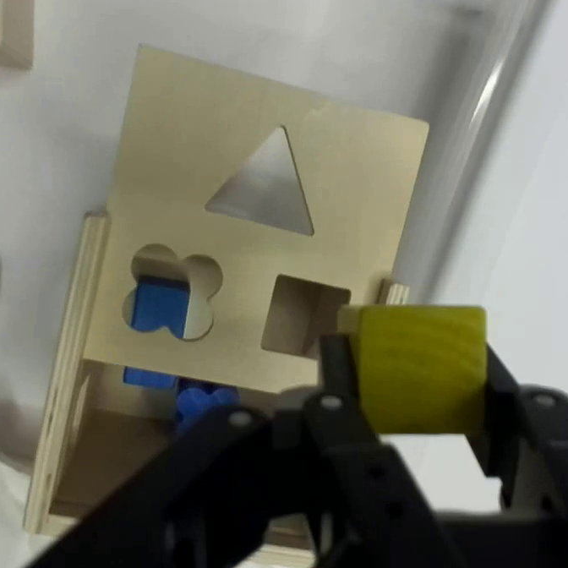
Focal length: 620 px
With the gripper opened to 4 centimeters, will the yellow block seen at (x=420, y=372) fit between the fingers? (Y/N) Y
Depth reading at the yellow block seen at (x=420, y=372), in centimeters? 14.6 centimeters
